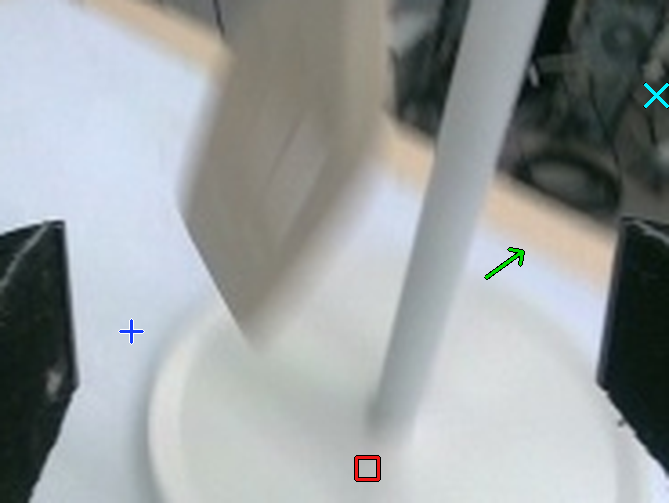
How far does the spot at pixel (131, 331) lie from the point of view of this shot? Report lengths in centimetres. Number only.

36.7

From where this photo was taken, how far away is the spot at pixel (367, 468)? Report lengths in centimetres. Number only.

31.2

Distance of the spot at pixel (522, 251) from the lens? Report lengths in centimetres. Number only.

45.3

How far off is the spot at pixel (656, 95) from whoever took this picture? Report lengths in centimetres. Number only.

198.6

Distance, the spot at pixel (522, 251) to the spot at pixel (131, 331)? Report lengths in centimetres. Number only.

22.2

